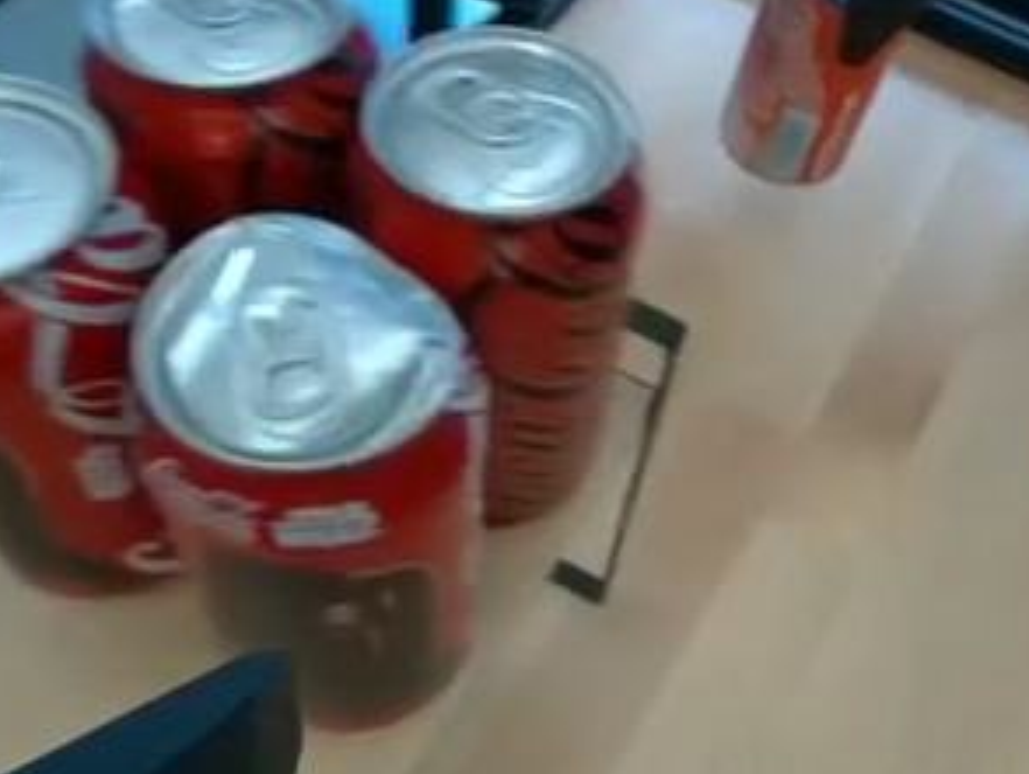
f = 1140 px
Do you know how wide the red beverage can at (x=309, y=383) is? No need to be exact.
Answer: 6 cm
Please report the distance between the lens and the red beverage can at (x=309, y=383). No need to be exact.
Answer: 19 cm
